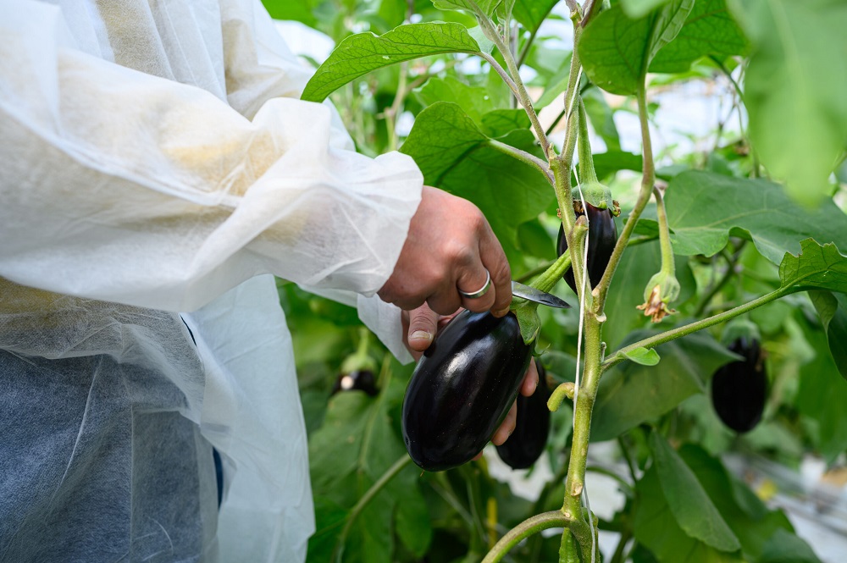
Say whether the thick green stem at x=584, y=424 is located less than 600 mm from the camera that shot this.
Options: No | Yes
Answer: No
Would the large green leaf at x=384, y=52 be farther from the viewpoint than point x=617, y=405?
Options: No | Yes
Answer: No
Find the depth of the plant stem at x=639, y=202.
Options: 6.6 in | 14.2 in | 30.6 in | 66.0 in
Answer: 30.6 in
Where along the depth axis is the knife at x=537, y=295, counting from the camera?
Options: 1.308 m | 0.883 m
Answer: 0.883 m
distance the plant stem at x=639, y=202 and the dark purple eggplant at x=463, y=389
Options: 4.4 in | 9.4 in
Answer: 9.4 in
